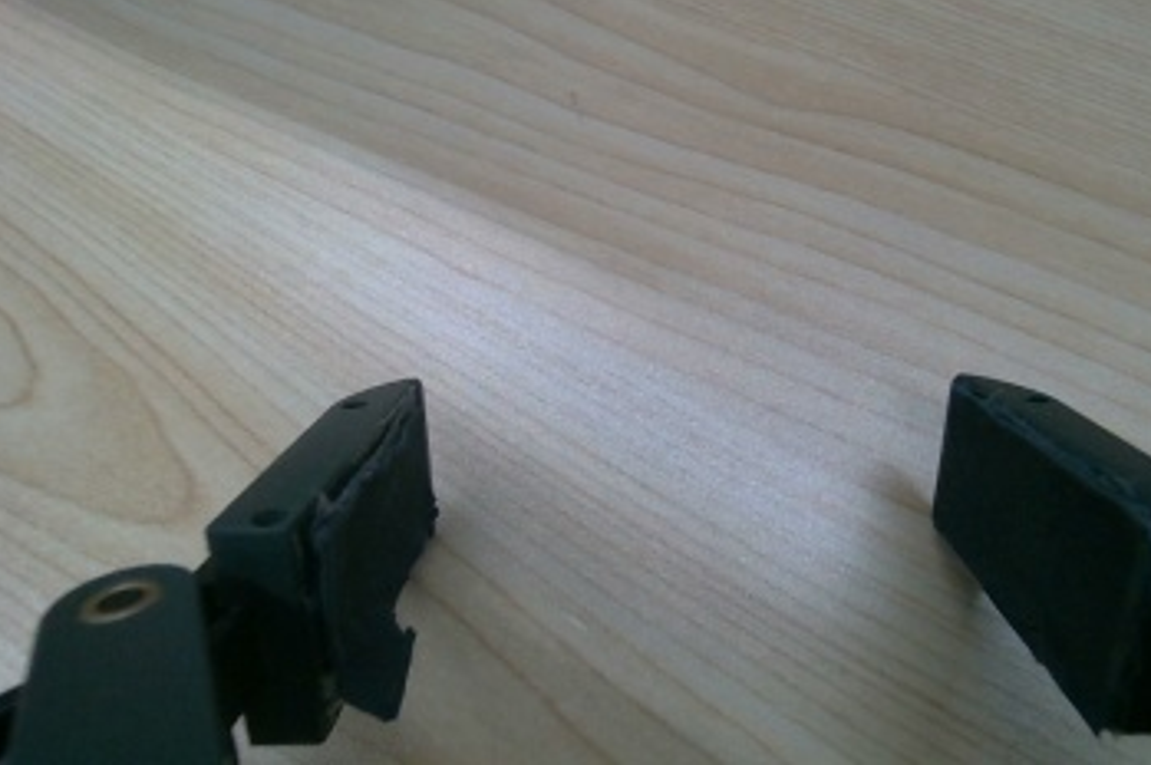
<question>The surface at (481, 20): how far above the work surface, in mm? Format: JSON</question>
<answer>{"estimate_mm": 0}</answer>
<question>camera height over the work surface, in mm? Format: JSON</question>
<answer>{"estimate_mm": 107}</answer>
